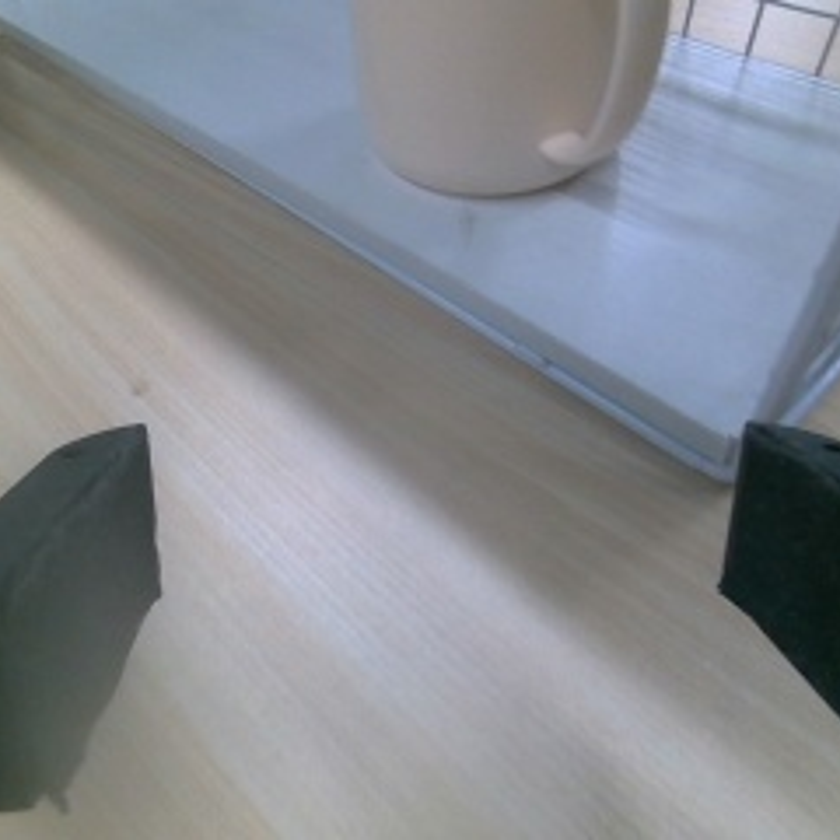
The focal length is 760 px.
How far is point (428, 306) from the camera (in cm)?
22.6
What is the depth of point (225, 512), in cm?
18.7
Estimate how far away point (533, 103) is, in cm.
19.9
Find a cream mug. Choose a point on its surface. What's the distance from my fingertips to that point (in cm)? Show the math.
Where the fingertips would meet: pixel (433, 463), depth: about 11.2 cm
Cream mug: pixel (505, 82), depth: about 19.5 cm
Ahead = object depth - fingertip depth = 19.5 - 11.2 = 8.3 cm
Right of the fingertips: about 2.5 cm
Down from the fingertips: about -9.3 cm
Distance = sqrt(ahead^2 + right^2 + down^2) = sqrt(8.3^2 + 2.5^2 + (-9.3)^2) = 12.7 cm
